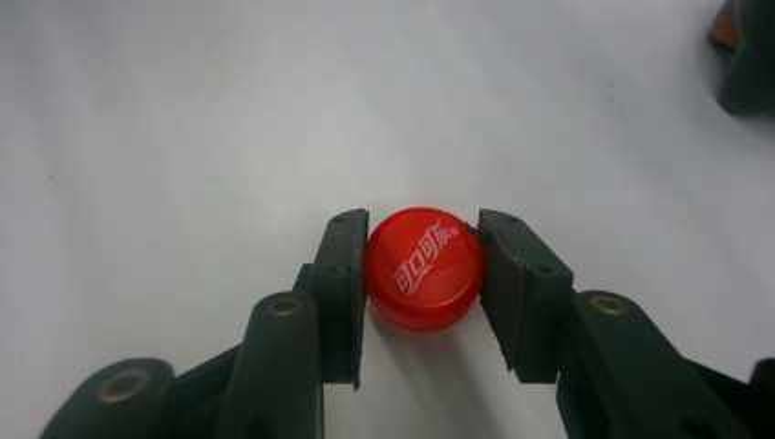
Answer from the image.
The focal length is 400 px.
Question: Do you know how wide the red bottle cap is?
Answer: 2.5 cm

